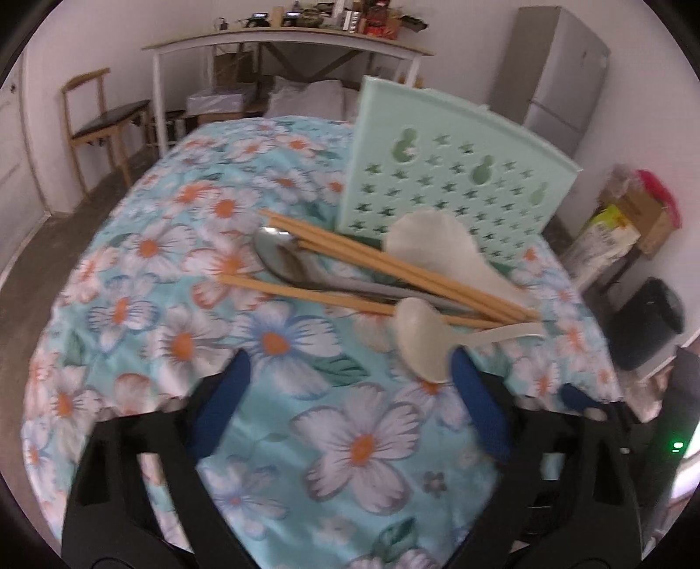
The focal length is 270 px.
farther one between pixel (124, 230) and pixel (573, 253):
Pixel (573, 253)
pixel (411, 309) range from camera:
0.166 m
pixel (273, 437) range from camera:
0.116 m
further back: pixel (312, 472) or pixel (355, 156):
Pixel (355, 156)
